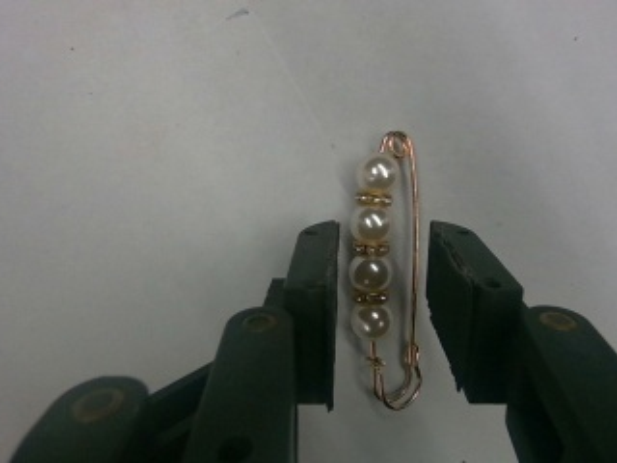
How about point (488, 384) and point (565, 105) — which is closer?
point (488, 384)

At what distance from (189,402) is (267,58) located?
88 mm

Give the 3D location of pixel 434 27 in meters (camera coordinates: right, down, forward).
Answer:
(0.036, -0.058, 0.116)

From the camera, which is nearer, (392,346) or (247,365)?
(247,365)

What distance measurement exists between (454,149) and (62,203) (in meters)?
0.108

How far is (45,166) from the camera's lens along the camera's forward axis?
11.6cm

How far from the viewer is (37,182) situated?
0.116m

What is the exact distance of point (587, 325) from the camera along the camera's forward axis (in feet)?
0.212

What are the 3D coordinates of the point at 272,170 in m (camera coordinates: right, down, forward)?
(-0.010, -0.017, 0.118)

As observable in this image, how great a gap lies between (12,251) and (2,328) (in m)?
0.021

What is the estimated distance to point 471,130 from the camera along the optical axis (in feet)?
0.388

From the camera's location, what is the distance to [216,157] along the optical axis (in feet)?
0.383

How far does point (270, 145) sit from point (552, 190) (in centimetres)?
8.5

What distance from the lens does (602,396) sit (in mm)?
51

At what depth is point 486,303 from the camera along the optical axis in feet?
0.226

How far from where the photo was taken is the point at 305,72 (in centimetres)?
11.5
